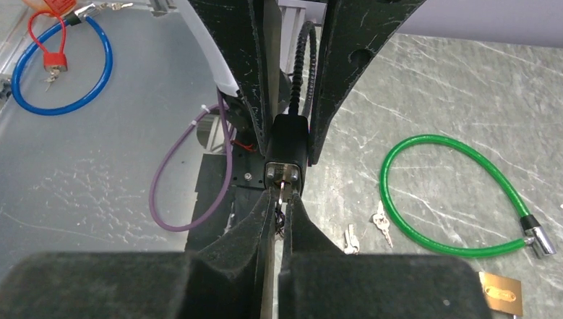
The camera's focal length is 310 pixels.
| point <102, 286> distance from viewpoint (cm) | 3.2 |
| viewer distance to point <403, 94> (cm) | 55.2 |
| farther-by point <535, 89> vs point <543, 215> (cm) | 9.2 |
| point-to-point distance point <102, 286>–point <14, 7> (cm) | 90.6 |
